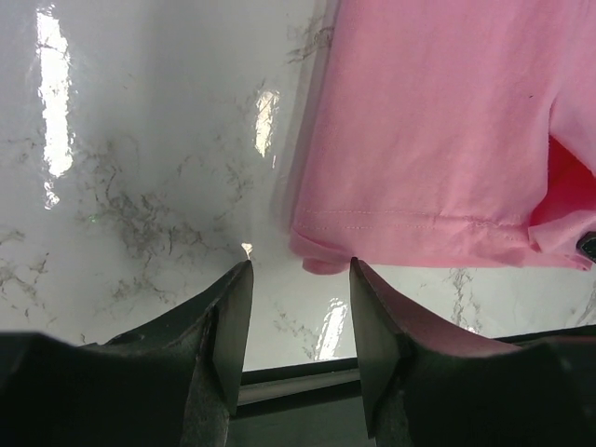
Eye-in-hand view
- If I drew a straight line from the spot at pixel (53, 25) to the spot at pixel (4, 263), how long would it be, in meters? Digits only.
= 0.075
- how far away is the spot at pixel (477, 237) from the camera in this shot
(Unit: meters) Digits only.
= 0.186
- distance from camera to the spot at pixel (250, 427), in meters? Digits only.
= 0.192
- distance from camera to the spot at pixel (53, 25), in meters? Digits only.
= 0.097
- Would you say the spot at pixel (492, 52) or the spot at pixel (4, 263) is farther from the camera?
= spot at pixel (492, 52)
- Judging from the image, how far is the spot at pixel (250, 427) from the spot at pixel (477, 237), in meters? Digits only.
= 0.155
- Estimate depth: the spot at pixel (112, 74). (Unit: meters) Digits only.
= 0.107
